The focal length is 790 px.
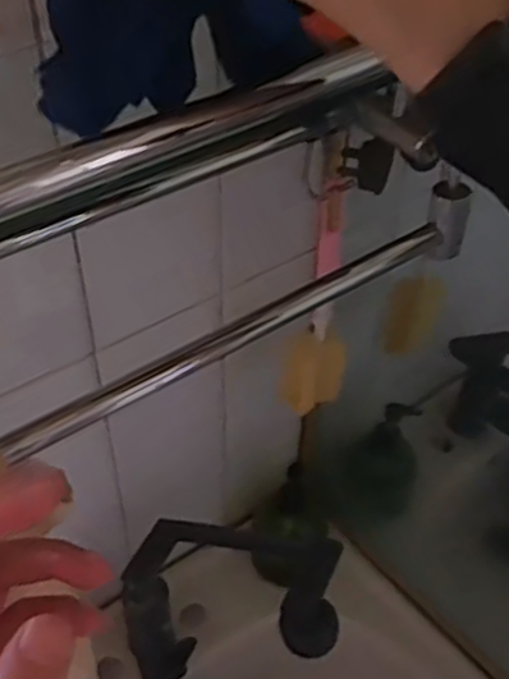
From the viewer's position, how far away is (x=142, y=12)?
12.05 inches

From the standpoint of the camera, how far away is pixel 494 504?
108.7 centimetres

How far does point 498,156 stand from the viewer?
25.3cm

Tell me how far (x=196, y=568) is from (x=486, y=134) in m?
0.714

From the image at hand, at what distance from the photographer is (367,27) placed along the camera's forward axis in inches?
10.76

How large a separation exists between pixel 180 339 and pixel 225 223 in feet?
0.359

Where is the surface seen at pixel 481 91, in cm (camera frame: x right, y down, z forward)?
(6.8, -7.4, 24.7)

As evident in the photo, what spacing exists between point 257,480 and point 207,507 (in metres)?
0.062

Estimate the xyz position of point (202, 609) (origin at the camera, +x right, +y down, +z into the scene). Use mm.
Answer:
(-58, 302, 867)

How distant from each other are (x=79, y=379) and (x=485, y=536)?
2.291 ft

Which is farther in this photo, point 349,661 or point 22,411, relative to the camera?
point 349,661

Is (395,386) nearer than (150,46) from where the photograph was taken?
No

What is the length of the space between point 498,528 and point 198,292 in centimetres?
64.8

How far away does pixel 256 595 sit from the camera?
88.1 cm

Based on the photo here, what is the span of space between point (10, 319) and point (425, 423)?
0.649m

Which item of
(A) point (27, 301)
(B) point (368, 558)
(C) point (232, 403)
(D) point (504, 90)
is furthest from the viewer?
(B) point (368, 558)

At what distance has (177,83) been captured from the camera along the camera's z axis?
34.5cm

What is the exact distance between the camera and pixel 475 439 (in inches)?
41.90

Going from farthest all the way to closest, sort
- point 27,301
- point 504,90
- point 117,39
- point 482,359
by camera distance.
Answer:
point 482,359, point 27,301, point 117,39, point 504,90

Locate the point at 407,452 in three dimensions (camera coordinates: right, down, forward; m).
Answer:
(0.181, 0.134, 0.940)

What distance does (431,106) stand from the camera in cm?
26.1

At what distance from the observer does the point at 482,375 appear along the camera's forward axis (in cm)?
101.9

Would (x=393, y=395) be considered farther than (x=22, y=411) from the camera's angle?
Yes
